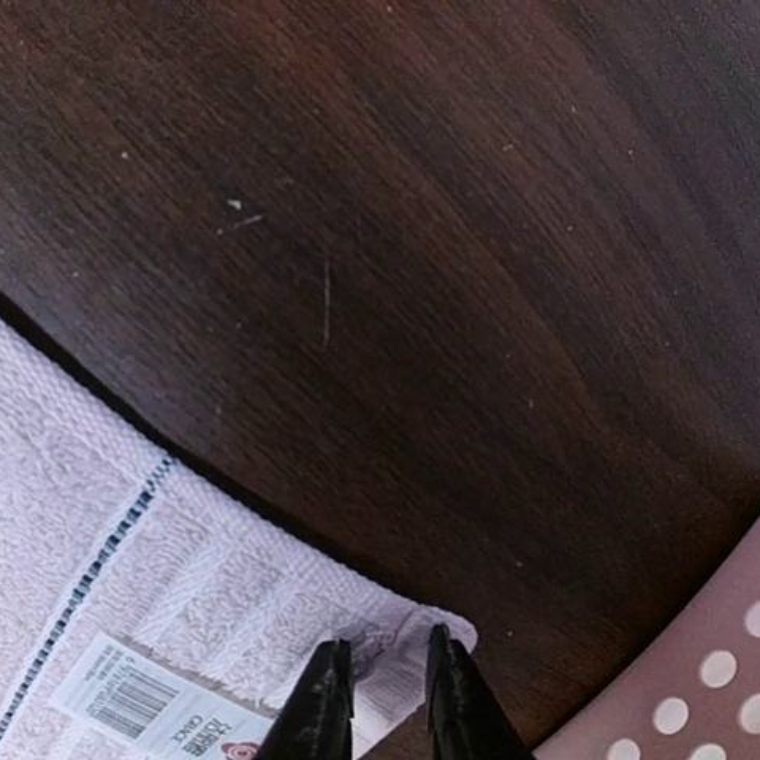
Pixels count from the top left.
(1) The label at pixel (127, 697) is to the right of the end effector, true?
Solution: No.
